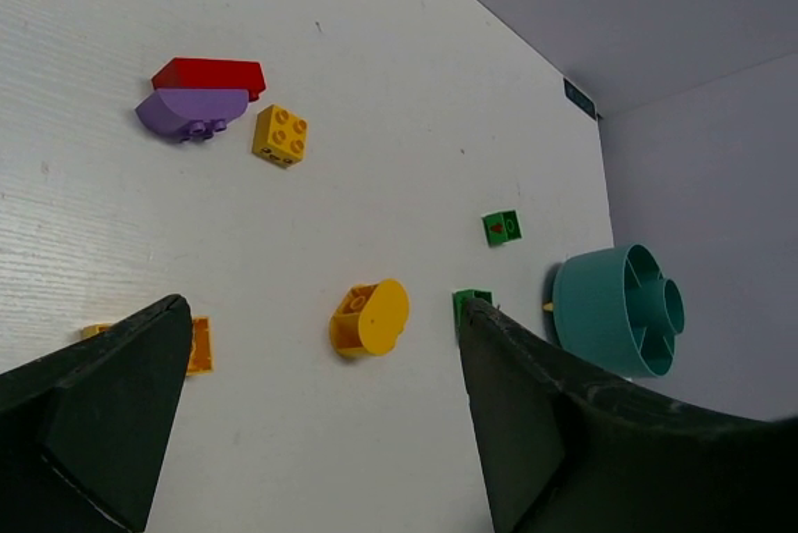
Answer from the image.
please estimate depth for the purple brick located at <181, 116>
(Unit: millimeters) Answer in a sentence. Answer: The depth is 316 mm.
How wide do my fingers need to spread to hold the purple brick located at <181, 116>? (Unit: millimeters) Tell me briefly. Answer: Roughly 32 mm.
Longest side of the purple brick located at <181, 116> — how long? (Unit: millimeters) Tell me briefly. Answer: Maybe 61 mm.
